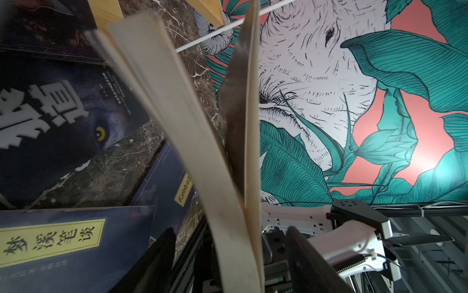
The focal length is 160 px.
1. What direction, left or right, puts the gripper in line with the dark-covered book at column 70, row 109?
left
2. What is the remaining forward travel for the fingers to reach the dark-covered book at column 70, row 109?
~14.8 centimetres
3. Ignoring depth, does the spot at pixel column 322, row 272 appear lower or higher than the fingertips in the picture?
lower
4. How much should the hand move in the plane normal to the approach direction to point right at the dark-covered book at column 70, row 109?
left: 20.2 centimetres, then up: 2.7 centimetres
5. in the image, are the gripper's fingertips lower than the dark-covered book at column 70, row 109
yes
